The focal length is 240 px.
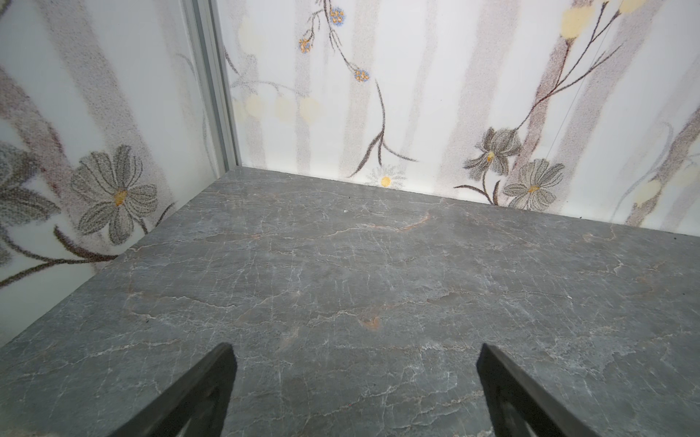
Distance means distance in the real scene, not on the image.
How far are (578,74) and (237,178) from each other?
0.581m

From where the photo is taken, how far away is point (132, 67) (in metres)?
0.301

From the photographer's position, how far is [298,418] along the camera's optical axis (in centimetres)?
17.0

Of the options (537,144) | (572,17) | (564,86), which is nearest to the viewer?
(572,17)

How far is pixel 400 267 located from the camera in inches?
11.75

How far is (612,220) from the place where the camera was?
0.491m

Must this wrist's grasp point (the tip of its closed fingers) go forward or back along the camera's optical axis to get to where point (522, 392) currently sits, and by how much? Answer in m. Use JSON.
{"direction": "back", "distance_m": 0.023}

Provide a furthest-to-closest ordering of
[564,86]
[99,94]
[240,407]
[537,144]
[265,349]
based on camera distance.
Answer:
[537,144] > [564,86] > [99,94] > [265,349] > [240,407]

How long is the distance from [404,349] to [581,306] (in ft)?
0.730

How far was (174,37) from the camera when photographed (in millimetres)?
352

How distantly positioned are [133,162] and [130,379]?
10.09 inches

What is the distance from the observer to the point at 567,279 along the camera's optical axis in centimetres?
31.3

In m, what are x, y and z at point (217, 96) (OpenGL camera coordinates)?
(-0.246, 0.194, -0.426)

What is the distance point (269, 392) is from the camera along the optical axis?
18.1 centimetres

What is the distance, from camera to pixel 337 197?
0.414 meters

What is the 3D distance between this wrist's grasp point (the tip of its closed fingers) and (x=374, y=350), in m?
0.135

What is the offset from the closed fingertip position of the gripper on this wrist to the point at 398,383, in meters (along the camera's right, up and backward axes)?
(0.033, -0.075, -0.101)

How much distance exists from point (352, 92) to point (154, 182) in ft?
1.087

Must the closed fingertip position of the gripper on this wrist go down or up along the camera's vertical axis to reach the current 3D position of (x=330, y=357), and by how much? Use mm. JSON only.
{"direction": "down", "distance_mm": 61}

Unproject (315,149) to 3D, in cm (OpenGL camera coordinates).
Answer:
(-8.3, 12.1, -47.9)

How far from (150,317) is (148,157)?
0.736 ft

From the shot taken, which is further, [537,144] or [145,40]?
[537,144]

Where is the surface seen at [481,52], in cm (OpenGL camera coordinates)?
(19.3, 23.9, -38.4)

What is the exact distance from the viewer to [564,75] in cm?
38.8

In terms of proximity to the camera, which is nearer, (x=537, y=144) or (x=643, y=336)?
(x=643, y=336)

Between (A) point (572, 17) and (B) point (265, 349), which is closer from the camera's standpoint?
(B) point (265, 349)

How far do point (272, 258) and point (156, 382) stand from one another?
0.136 m
